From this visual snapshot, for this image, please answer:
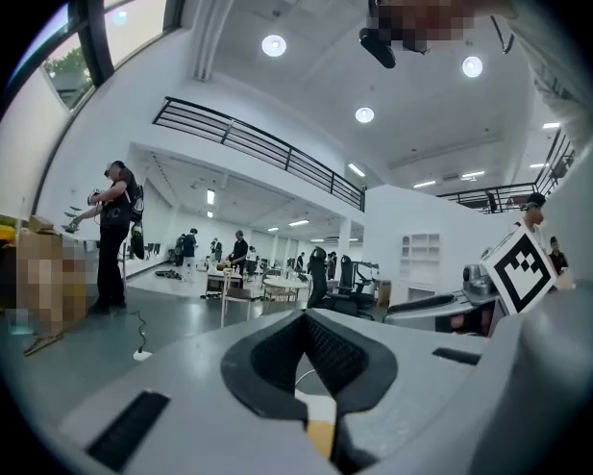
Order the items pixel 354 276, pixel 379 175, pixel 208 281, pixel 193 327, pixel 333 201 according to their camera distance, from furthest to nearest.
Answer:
pixel 379 175, pixel 333 201, pixel 354 276, pixel 208 281, pixel 193 327

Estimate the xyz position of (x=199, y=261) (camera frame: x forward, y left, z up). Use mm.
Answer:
(6162, 4615, -1107)

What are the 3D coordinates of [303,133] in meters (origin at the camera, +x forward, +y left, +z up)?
(3.841, -0.184, 3.152)

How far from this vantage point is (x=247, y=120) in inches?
113.76

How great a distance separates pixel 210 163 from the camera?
2380 millimetres

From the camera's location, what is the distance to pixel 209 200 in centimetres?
413.0

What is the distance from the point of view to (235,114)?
2.733 metres

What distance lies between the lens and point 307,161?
12.662 ft

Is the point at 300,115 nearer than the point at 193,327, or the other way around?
the point at 193,327

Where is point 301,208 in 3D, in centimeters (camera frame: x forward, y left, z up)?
(450.5, -14.9, 92.4)

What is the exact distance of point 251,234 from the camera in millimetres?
7515

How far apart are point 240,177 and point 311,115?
3.221m

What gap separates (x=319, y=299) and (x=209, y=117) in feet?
13.466

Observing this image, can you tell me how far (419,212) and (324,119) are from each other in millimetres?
4135

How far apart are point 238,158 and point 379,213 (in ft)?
14.112

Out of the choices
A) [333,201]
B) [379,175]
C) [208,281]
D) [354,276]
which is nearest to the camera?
[208,281]

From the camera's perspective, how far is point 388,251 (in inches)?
149.57

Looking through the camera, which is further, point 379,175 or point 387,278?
point 379,175

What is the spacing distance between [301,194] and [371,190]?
2.962 metres

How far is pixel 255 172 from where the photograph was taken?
282.7 centimetres

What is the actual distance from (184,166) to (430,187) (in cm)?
1097.1

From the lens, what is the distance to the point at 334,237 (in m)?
7.422

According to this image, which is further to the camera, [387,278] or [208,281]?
[387,278]
